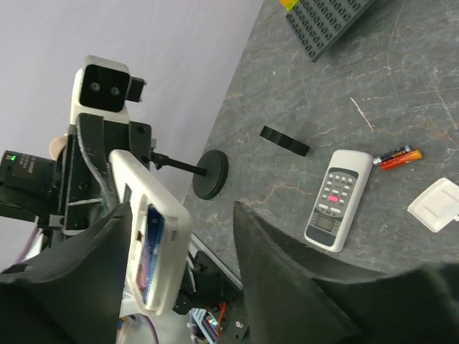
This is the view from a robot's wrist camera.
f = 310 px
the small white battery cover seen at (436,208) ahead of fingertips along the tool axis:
4 in
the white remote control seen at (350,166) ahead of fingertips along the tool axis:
7 in
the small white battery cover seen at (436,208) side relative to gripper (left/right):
Right
